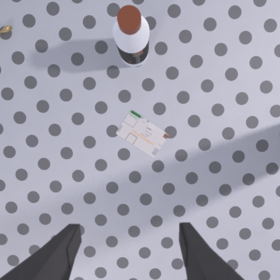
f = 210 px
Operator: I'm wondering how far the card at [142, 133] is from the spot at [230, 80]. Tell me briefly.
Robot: Around 18.9 centimeters.
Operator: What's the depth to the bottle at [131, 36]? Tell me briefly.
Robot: 27.2 centimeters from the camera.
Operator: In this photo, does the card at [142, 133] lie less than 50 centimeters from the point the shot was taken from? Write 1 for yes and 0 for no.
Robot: 1
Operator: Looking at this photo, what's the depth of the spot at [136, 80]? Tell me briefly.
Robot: Close to 38.1 centimeters.
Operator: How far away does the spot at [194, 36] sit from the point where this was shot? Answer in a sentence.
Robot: It's roughly 37.2 centimeters from the lens.
